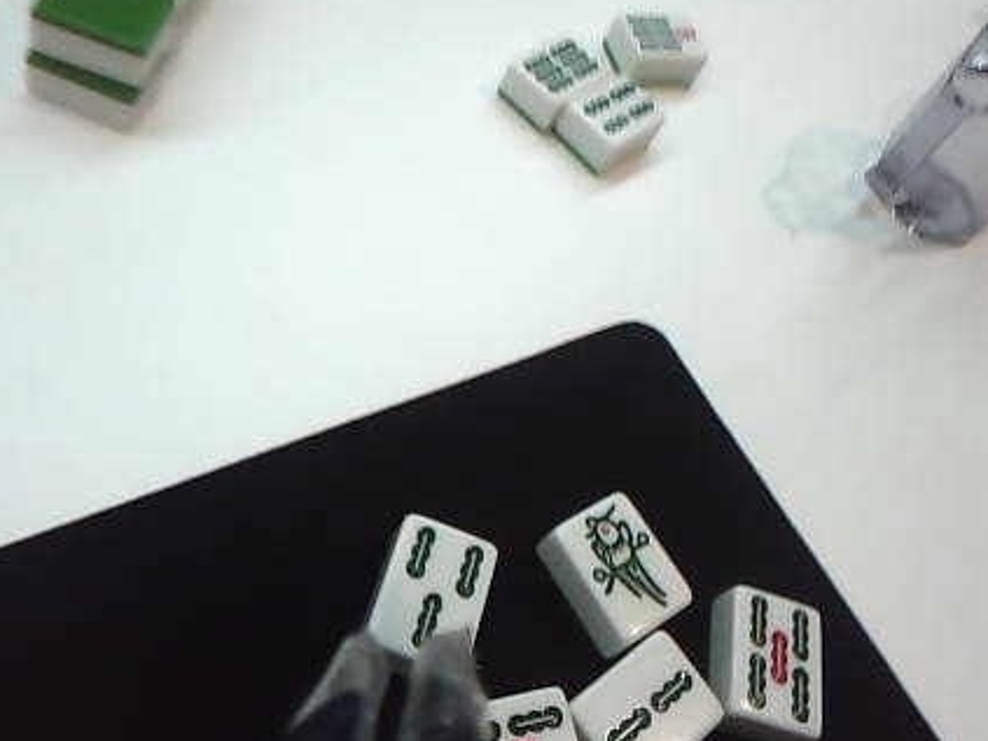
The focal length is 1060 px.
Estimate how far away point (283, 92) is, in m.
0.471
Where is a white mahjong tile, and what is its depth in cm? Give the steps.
Pixel: (620, 580)
Edge pixels: (577, 515), (651, 629)
Size in the image = sqrt((651 - 577)^2 + (629 - 515)^2) = 136 px
Physical size ≈ 4.3 cm
Depth = focal length * physical size / size in the image = 1060 * 4.3 / 136 = 33.5 cm
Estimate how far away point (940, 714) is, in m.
0.390
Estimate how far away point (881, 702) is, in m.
0.383
